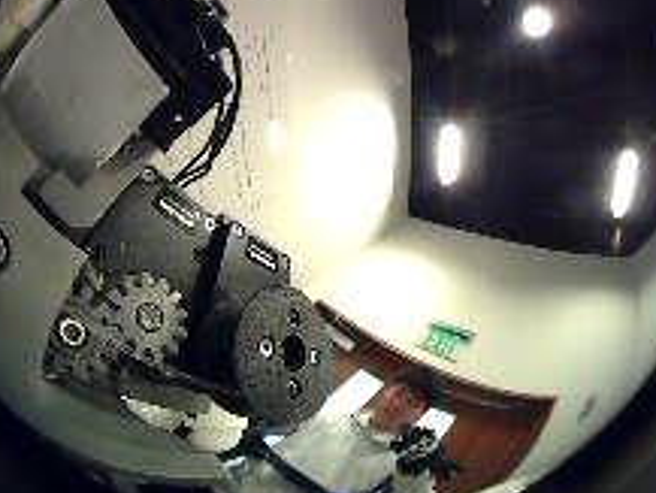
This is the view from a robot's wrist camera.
### I need the actual distance from the surface at x=315, y=210 to the surface at x=445, y=258, not the on-screen one.
A. 2.31 m B. 1.28 m
B.

### I need the actual distance from the surface at x=288, y=10 to the surface at x=424, y=167, not the on-screen one.
A. 1.36 m B. 2.24 m
B.

### I need the actual distance from the surface at x=379, y=116 to the surface at x=343, y=201, not the on-screen one.
A. 0.75 m B. 0.43 m
A.

### The surface at x=424, y=167 or the surface at x=379, y=116, which one's closer?
A. the surface at x=379, y=116 B. the surface at x=424, y=167
A.

### In this picture, how far from the camera is the surface at x=288, y=10?
A. 0.30 m B. 0.77 m C. 1.24 m D. 0.48 m
B.

### Would the surface at x=439, y=249 be more than 3 m from the camera in this shot?
A. No B. Yes
A.

### What's the distance to the surface at x=445, y=258 from the camera position?
A. 2.06 m B. 1.17 m
A.

### Report the depth value at the surface at x=315, y=210.
A. 0.83 m B. 0.22 m C. 0.43 m D. 1.62 m
D.

